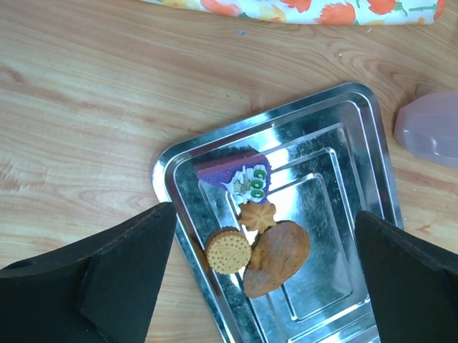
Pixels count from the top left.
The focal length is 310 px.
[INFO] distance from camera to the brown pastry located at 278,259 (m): 0.336
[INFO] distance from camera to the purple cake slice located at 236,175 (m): 0.291
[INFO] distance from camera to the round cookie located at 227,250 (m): 0.329
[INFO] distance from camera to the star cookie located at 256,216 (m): 0.335
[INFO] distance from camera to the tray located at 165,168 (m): 0.299
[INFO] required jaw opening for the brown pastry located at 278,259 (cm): 5.5
